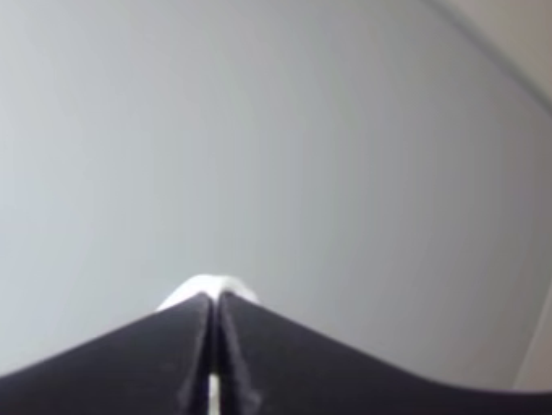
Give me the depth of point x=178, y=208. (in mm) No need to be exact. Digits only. 808
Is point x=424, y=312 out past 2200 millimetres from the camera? nope
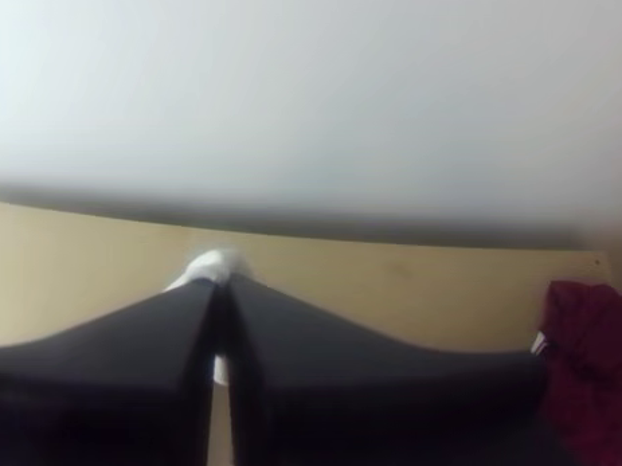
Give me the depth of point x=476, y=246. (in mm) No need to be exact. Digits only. 742
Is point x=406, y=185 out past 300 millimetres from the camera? yep
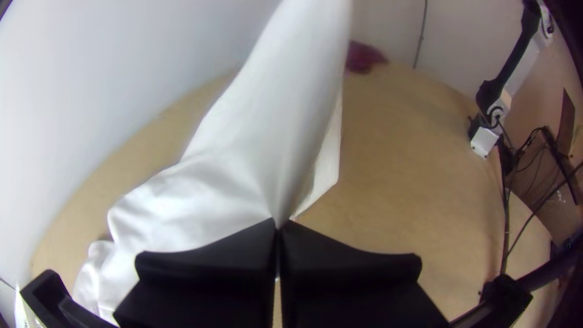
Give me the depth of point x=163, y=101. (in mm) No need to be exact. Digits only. 536
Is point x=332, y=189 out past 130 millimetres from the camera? yep
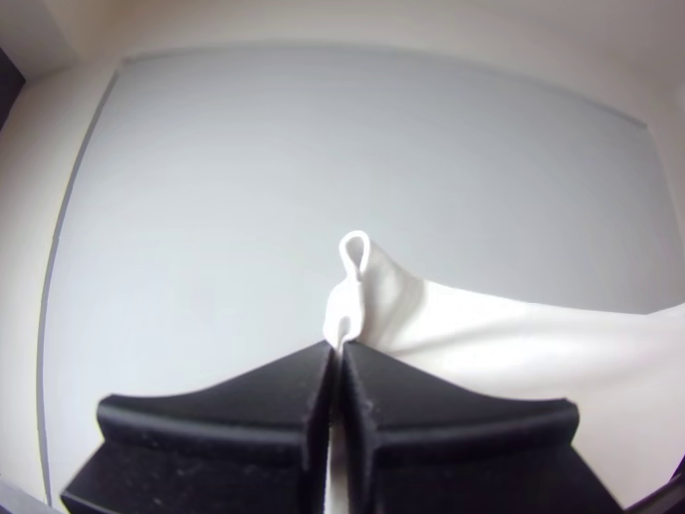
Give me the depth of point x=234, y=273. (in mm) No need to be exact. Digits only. 638
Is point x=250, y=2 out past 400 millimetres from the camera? yep
